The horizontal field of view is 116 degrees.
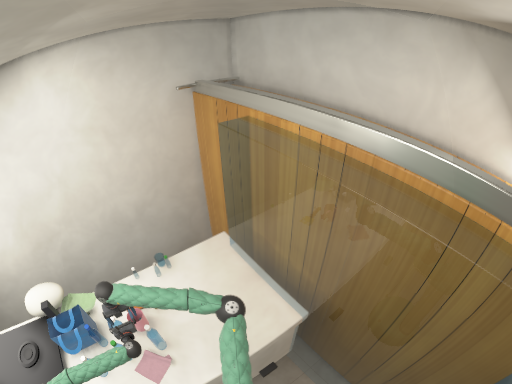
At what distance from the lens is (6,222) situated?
4.630 feet

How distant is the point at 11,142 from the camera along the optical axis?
1.26 metres

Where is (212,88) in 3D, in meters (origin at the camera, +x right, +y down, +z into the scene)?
(-0.327, -0.779, 1.768)

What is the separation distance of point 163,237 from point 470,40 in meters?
3.01

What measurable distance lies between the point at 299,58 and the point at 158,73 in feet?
3.77

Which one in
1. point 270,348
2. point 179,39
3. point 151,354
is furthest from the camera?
point 179,39

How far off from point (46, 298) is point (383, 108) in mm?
2485

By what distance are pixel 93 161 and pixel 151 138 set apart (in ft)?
1.83

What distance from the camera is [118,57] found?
5.122ft

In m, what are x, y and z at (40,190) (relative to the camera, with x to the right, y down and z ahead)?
(-1.804, -0.013, 1.566)

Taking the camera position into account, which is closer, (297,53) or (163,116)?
(297,53)

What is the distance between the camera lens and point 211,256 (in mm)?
1859

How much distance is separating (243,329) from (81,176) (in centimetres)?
184.1

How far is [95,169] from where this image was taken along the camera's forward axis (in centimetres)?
184.4

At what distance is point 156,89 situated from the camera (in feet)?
6.20

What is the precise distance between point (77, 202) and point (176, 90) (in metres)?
1.33

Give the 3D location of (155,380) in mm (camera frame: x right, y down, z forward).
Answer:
(-557, 1044, 1043)

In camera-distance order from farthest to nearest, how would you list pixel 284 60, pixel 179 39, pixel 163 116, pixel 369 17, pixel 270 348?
1. pixel 163 116
2. pixel 179 39
3. pixel 284 60
4. pixel 270 348
5. pixel 369 17

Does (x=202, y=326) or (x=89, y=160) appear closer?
(x=202, y=326)

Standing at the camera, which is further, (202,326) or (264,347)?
(202,326)

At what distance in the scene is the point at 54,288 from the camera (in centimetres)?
129.2

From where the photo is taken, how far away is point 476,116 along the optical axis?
814mm

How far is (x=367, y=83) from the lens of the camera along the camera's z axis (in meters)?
1.25
